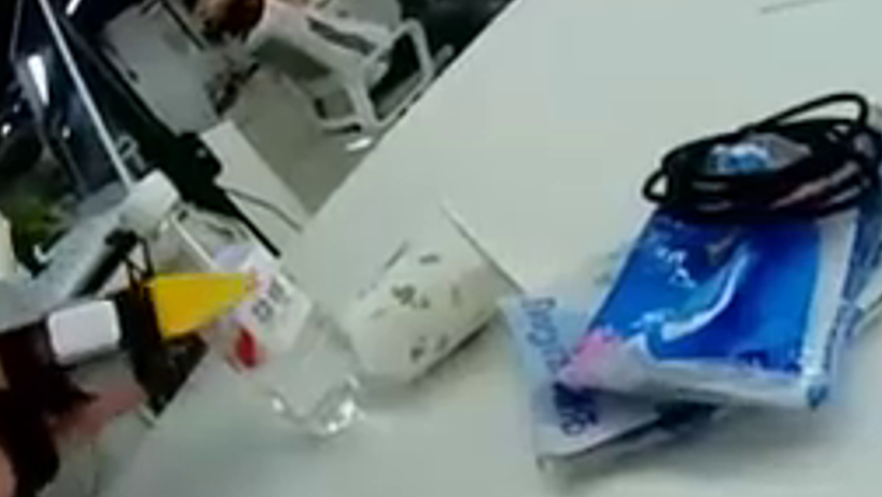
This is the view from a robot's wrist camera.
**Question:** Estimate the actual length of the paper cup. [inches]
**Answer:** 3.4

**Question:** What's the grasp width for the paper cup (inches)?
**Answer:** 2.1

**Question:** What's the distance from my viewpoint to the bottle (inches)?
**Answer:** 14.3

